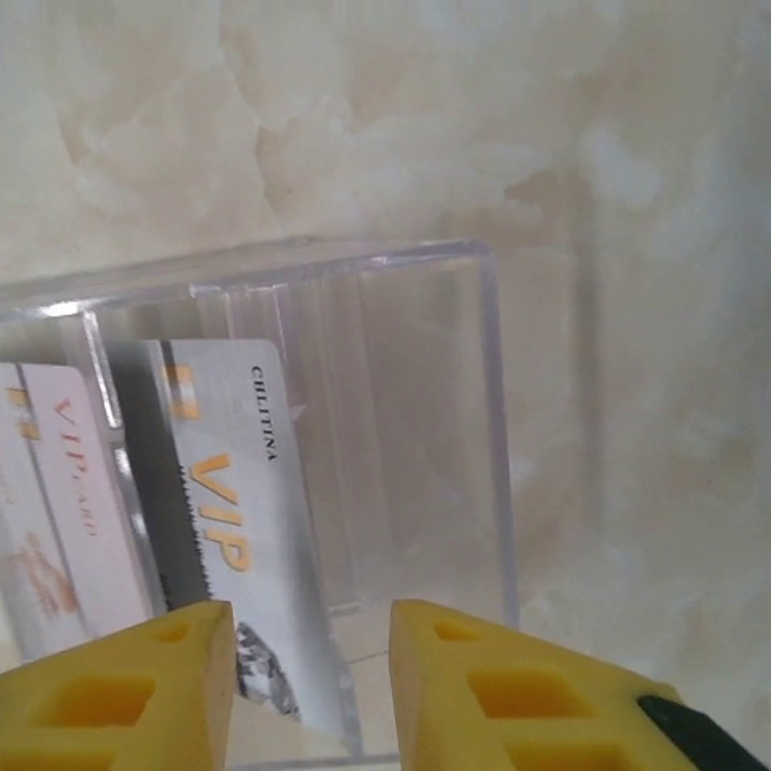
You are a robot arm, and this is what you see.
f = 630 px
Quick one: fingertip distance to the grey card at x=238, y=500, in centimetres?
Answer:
about 3.9 centimetres
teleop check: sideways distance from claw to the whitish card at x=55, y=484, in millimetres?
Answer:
left 57 millimetres
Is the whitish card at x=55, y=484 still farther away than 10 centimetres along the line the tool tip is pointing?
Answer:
no
